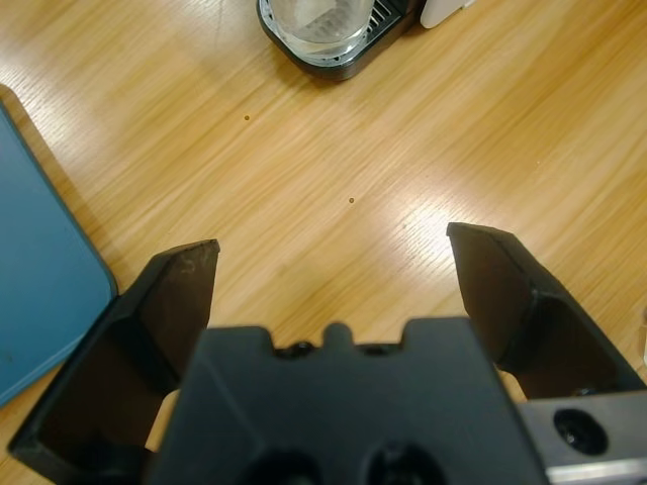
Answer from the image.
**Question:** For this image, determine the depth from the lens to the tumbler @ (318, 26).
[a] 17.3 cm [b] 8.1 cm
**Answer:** a

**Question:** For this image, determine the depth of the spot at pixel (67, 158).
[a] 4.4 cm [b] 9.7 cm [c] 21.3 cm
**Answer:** c

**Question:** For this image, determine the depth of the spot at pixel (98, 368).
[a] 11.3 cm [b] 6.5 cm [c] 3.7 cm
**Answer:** b

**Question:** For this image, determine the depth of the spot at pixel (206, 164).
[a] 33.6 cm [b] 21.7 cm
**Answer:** b

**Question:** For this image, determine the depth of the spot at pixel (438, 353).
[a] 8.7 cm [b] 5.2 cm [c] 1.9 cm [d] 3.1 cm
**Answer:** b

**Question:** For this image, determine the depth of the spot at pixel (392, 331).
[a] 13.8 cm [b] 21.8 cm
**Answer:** b

